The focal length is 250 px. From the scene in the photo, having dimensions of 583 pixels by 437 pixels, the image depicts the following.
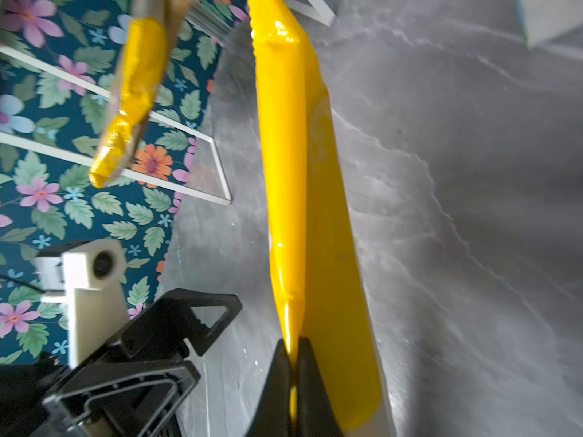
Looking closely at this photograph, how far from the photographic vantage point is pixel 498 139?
155mm

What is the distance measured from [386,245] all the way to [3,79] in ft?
2.40

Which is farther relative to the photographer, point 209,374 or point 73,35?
point 73,35

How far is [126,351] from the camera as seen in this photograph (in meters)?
0.19

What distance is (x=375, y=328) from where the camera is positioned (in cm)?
19.4

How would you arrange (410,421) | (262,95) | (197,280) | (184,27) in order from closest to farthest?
(262,95) < (410,421) < (197,280) < (184,27)

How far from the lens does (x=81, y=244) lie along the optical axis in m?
0.19

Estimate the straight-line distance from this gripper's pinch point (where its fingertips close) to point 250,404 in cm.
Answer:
24.6

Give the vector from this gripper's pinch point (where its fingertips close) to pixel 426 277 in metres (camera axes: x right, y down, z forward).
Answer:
(0.096, -0.009, 0.077)

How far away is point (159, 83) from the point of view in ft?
0.78

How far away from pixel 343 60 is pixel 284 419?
1.020 feet

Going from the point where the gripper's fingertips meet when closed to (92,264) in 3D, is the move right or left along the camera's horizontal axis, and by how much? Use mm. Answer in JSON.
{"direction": "left", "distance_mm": 151}

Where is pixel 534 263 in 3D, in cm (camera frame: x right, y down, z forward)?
(13.3, 2.3, 13.4)

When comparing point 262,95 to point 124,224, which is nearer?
point 262,95

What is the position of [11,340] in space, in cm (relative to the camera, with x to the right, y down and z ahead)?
(-61.2, 24.8, 54.5)

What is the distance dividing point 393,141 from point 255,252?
0.695ft

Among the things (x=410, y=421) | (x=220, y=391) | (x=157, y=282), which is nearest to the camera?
(x=410, y=421)

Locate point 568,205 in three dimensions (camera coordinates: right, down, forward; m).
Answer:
(0.146, -0.006, 0.128)

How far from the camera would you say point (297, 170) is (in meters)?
0.09

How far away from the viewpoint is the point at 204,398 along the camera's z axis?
36.2 centimetres

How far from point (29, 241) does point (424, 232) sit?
29.62 inches

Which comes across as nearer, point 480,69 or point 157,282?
point 480,69

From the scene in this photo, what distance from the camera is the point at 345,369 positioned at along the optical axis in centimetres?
8.8

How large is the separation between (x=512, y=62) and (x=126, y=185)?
0.73 m

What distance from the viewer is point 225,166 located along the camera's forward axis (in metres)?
0.46

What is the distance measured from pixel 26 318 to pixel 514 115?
87.6 centimetres

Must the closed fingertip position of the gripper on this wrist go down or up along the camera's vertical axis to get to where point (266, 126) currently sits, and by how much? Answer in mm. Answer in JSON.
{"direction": "up", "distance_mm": 79}
